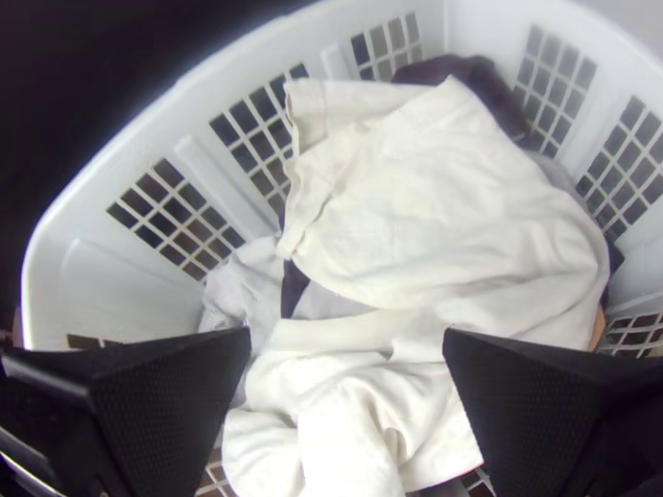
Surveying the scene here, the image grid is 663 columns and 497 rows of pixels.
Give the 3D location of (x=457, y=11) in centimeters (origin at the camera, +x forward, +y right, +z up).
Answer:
(26.7, 13.0, 25.3)

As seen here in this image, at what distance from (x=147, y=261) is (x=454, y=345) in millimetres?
321

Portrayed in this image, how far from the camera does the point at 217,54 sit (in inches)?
9.39

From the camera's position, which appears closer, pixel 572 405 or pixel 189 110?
pixel 572 405

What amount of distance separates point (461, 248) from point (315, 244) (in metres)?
0.126

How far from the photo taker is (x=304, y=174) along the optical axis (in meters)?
0.321

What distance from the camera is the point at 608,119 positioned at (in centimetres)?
21.1

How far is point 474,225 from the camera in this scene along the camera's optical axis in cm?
25.0

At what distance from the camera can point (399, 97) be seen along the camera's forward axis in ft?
0.921

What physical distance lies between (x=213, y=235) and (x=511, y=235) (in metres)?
0.296

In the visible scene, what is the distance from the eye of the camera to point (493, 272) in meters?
0.224

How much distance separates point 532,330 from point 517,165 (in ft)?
0.491

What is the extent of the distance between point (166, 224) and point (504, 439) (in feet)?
1.073

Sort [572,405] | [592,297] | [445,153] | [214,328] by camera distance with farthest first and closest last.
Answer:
[214,328] > [445,153] > [592,297] > [572,405]

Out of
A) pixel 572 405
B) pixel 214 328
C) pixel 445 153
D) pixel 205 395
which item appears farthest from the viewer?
pixel 214 328

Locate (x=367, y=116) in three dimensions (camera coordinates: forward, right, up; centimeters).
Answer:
(29.9, 3.3, 12.7)

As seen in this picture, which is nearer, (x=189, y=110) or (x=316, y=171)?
(x=189, y=110)

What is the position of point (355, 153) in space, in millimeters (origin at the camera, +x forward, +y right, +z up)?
(308, 23, 92)

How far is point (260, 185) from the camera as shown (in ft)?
1.113

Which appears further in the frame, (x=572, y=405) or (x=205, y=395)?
(x=205, y=395)

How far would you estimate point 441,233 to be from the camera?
256 mm

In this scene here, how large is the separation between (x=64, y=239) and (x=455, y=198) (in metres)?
0.363

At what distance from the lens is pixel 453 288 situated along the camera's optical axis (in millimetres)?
229
